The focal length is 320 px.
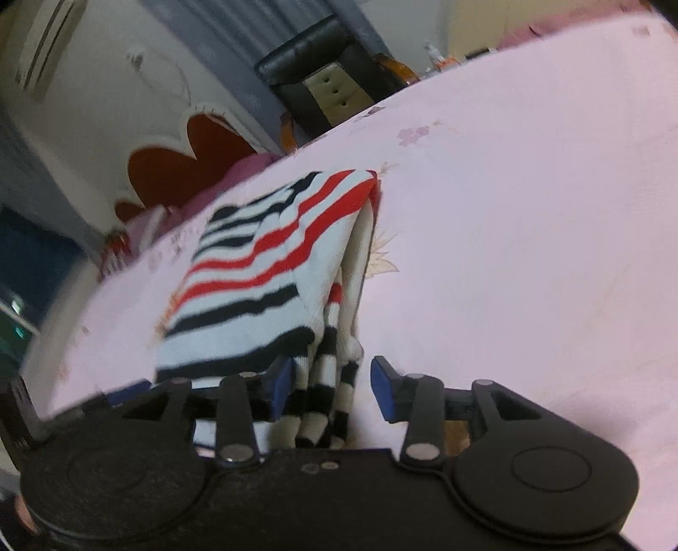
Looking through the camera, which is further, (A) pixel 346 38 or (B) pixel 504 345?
(A) pixel 346 38

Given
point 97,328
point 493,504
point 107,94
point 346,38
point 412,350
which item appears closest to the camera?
point 493,504

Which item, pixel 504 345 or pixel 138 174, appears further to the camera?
pixel 138 174

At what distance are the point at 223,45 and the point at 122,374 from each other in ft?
4.93

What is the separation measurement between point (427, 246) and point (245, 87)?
1.55 m

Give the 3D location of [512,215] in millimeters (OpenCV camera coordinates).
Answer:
(119, -49, 181)

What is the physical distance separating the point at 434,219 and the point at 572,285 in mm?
114

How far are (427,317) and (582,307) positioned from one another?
3.65 inches

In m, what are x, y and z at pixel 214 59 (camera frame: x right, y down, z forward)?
(-0.584, -1.133, 1.173)

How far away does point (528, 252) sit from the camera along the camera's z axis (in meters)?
0.16

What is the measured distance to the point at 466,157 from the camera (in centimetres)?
23.6

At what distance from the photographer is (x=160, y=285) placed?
513 mm

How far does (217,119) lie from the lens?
59.01 inches

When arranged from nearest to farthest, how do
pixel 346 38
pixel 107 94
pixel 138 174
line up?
pixel 346 38 → pixel 107 94 → pixel 138 174

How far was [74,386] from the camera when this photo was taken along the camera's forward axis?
0.58 m

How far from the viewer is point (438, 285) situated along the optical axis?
192 mm

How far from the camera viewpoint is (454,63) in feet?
3.54

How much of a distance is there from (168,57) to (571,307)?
1.98m

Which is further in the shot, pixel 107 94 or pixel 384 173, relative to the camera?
pixel 107 94

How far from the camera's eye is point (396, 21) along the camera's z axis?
1076mm

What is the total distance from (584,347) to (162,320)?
19.57 inches

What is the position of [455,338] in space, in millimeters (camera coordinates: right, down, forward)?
(69, 27, 166)

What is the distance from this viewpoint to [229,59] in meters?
1.18
